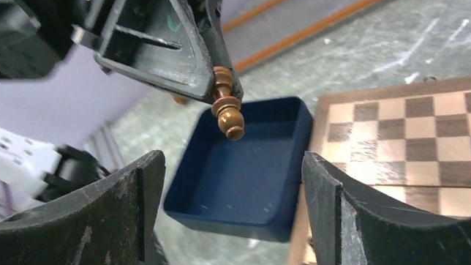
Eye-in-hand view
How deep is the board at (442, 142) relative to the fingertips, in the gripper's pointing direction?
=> Close to 11.7 cm.
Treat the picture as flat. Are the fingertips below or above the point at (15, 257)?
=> The fingertips appear above the point at (15, 257) in the picture.
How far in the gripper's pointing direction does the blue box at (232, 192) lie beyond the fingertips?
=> Still 13.5 cm.
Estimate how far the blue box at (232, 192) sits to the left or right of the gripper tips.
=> 1.4 cm left or so.
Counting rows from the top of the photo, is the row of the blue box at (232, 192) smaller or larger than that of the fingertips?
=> The row number is larger for the blue box at (232, 192).
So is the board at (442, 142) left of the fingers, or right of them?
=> Right, as far as I can tell.
